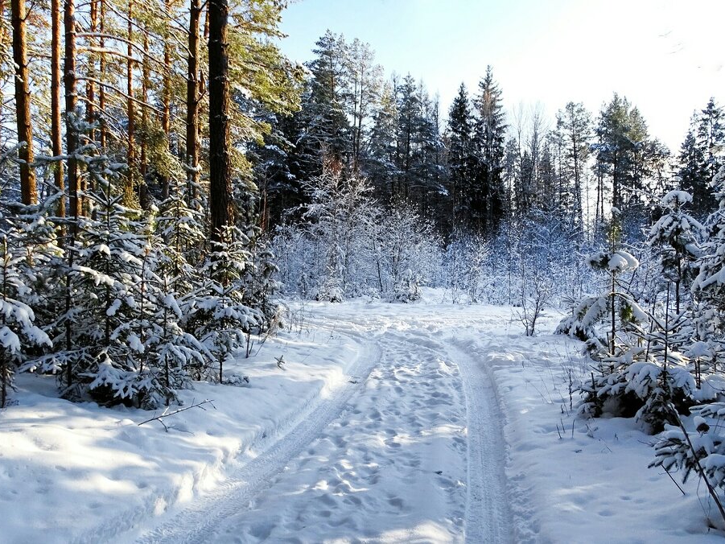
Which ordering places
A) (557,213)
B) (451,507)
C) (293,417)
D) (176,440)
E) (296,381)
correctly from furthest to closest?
(557,213)
(296,381)
(293,417)
(176,440)
(451,507)

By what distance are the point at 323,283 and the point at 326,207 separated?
14.6ft

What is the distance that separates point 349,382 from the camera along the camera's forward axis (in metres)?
7.37

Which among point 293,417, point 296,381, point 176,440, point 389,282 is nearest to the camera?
point 176,440

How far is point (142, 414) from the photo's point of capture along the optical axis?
15.5 feet

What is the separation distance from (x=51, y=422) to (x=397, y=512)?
127 inches

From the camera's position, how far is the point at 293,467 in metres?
4.29

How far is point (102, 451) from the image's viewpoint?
12.6 ft

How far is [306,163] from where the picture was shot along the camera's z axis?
103 feet

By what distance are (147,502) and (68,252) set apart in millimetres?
3039

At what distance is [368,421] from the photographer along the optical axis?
217 inches

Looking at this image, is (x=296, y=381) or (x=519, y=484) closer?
(x=519, y=484)

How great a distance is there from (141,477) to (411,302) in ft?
54.0

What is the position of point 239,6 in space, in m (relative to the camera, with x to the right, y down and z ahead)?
(-3.43, -7.38, 12.38)

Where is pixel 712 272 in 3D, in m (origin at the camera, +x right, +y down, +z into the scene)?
(3.94, 0.01, 5.37)

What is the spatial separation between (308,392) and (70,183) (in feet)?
19.9

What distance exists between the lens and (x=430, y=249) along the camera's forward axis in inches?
1054

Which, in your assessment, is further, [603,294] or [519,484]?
[603,294]

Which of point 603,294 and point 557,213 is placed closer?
point 603,294

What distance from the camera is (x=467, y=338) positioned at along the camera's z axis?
1117 centimetres

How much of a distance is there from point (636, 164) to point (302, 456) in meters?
43.7

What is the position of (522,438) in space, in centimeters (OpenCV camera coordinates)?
(175, 183, 510)

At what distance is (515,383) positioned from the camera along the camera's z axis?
7.26 meters
